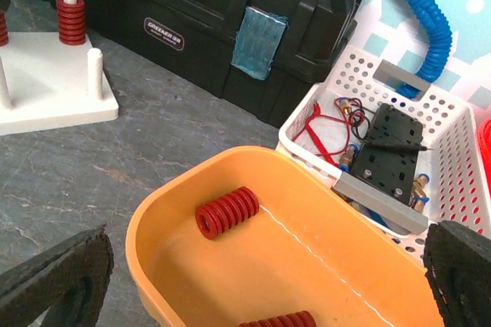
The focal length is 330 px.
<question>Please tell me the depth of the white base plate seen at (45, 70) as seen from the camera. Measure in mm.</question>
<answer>357mm.</answer>
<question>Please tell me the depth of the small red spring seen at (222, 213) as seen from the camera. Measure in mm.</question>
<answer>275mm.</answer>
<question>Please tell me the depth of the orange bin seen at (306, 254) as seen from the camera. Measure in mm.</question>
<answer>299mm.</answer>
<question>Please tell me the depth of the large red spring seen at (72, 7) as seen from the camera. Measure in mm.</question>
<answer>373mm.</answer>
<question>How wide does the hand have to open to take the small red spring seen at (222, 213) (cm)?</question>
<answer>3cm.</answer>
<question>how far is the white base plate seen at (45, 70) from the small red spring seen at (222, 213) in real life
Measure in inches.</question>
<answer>10in.</answer>
